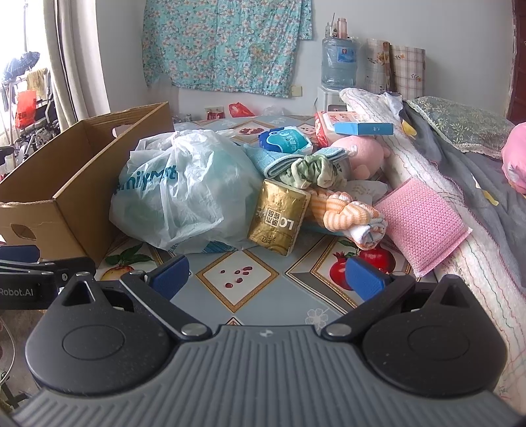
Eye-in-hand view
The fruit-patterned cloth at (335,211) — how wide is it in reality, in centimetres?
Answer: Approx. 4.0 cm
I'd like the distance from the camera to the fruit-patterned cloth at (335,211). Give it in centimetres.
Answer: Approx. 26.7 cm
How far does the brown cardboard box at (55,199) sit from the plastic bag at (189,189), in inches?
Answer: Approx. 6.4 in
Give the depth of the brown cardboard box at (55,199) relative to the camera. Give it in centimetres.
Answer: Approx. 19.5 cm
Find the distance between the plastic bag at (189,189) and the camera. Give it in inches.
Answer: Approx. 10.9 in
